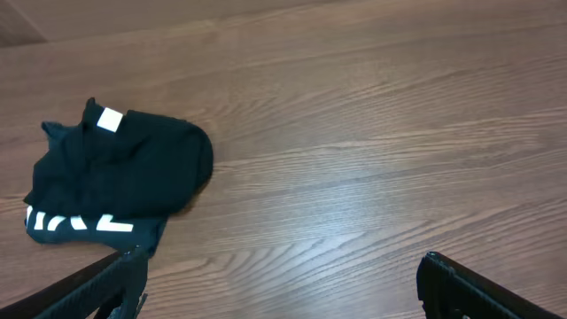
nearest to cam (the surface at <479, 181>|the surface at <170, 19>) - the surface at <479, 181>
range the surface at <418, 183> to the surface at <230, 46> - 0.476 m
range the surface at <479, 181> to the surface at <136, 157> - 0.570 m
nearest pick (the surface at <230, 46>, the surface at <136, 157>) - the surface at <136, 157>
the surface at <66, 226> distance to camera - 0.424 m
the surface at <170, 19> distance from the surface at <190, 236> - 0.501 m
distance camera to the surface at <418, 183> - 0.490 m
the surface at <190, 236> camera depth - 0.466 m
